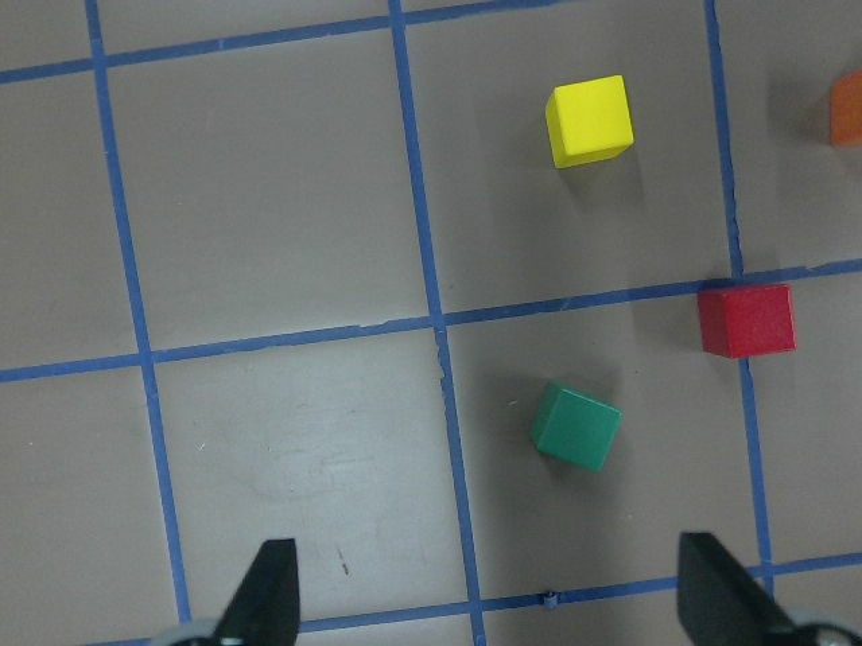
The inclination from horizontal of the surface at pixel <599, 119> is 1 deg.
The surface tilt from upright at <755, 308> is 89 deg.
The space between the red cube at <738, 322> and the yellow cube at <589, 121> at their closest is 12.0 cm.
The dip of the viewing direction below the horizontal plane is 87 deg.
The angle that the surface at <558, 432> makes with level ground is 1 deg.
